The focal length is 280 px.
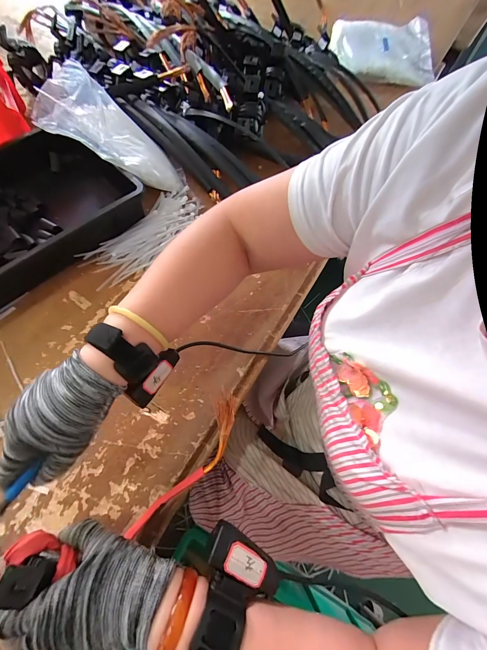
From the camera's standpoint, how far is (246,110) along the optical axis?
50.7cm

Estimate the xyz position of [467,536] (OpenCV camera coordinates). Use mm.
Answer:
(122, 116, 154)

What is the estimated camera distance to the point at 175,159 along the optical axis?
0.516 metres

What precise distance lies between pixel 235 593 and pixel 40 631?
15.0cm

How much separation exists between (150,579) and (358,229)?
34.2 centimetres

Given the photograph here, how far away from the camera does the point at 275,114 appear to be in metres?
0.539

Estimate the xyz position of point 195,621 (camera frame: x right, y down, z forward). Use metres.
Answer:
(-0.038, 0.235, 0.223)

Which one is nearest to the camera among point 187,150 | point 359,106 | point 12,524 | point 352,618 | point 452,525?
point 452,525

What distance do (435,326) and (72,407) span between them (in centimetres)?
29.3

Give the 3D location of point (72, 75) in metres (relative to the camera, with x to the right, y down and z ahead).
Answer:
(-0.268, -0.390, 0.441)

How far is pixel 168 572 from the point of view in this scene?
24.0 cm

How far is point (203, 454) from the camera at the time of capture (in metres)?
0.357

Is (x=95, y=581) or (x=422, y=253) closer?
(x=422, y=253)

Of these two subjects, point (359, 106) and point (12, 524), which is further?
point (359, 106)

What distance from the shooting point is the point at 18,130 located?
49.9 cm

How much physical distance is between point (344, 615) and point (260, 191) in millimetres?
982

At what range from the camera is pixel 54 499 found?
32.2 centimetres

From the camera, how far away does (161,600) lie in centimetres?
22.7

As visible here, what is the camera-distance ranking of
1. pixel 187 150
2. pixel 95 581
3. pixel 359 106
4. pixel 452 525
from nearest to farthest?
pixel 452 525
pixel 95 581
pixel 187 150
pixel 359 106

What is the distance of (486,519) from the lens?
144mm

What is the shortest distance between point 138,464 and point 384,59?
38.35 inches

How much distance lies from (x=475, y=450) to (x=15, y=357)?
50.0cm

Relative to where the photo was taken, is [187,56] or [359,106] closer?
[187,56]
